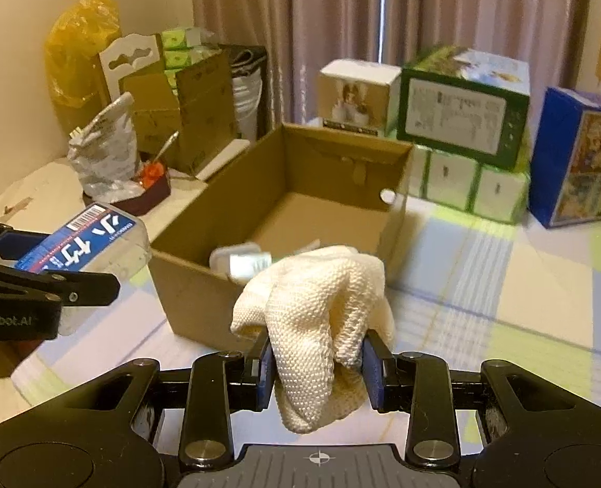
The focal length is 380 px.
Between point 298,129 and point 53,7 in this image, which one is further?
point 53,7

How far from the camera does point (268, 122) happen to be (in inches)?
73.69

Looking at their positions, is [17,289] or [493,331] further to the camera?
[493,331]

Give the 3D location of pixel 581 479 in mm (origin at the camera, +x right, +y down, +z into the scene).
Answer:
(43, 37, 40)

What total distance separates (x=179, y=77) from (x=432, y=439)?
131.0 centimetres

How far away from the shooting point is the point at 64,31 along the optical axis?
3.828 feet

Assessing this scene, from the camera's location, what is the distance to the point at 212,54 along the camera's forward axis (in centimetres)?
137.0

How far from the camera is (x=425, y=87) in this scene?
53.1cm

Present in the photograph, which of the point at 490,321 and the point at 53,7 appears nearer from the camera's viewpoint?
the point at 490,321

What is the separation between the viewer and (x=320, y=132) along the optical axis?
57.5 cm

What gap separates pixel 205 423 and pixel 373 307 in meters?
0.076

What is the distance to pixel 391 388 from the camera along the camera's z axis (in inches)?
3.60

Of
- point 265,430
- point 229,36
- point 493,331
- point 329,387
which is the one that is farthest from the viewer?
point 229,36

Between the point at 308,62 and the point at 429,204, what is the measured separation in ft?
4.234

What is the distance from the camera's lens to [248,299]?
0.488ft

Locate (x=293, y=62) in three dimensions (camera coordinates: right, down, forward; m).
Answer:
(-0.039, -0.842, 1.675)

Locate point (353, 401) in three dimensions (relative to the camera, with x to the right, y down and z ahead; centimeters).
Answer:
(1.9, 5.8, 13.4)

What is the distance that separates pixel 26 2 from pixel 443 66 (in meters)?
1.595

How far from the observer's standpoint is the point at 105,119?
108.4cm

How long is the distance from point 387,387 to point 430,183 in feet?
1.902

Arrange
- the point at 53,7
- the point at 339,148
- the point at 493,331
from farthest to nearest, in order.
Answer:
the point at 53,7 → the point at 339,148 → the point at 493,331

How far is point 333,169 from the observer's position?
0.605 m

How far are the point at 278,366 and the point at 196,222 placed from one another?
0.348 metres
